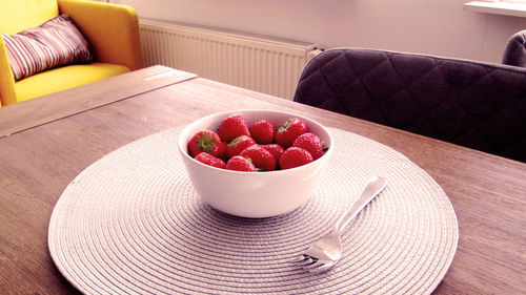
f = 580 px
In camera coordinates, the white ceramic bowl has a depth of 0.502 metres.
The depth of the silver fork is 0.511 metres.
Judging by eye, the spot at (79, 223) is 0.538 metres from the camera.
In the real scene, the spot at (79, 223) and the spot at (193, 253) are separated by 0.120 metres, point to point.
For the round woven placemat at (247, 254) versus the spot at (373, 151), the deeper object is the spot at (373, 151).
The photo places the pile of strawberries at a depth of 0.547 metres.
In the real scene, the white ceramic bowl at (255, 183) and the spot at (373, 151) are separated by 0.221 metres, point to point.
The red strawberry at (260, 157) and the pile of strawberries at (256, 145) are 0.019 metres apart.
